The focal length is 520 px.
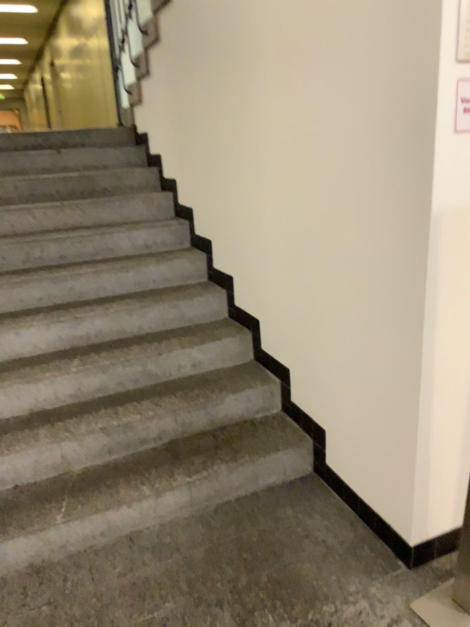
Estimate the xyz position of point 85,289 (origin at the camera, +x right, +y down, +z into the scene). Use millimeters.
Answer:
(-824, -98, 2877)

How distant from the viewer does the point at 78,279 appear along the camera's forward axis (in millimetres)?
2930

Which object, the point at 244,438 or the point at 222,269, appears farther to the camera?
the point at 222,269

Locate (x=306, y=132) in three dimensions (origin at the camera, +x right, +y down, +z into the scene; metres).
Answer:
(0.26, -0.64, 1.90)

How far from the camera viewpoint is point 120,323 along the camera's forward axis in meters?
2.73

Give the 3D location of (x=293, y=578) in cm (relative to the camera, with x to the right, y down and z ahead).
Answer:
(20, 91, 174)

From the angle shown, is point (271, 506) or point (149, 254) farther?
point (149, 254)

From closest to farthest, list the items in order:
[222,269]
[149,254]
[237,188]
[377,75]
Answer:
[377,75] → [237,188] → [222,269] → [149,254]

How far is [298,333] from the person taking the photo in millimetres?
2244

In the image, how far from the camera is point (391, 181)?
4.99 feet

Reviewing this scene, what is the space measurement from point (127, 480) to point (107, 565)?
1.08ft

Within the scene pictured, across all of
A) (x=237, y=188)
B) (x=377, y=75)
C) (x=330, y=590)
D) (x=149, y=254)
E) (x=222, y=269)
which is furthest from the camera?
(x=149, y=254)

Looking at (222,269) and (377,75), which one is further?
(222,269)

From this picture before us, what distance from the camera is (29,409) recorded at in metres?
2.25

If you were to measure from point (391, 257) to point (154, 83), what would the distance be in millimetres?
2601

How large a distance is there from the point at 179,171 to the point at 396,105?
2.12 meters

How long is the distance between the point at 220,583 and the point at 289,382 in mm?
951

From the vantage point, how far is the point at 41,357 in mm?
2480

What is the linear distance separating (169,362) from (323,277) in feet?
3.22

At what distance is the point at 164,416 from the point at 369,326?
105cm

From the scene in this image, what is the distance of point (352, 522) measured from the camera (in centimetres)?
200

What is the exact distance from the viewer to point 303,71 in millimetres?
1845

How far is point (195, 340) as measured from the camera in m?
2.72
